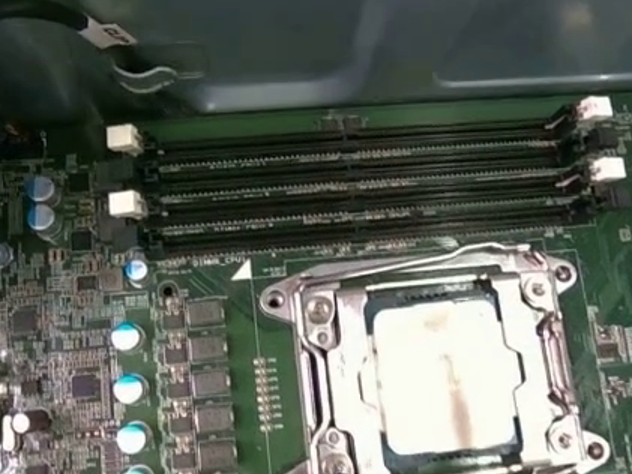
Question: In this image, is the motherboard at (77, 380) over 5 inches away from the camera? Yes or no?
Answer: Yes.

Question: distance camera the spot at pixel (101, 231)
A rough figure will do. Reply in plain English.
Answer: I'd say 7 inches.

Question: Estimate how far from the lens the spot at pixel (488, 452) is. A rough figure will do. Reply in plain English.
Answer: 7 inches from the camera.

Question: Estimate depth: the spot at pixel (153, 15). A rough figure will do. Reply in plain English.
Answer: Depth: 6 inches.

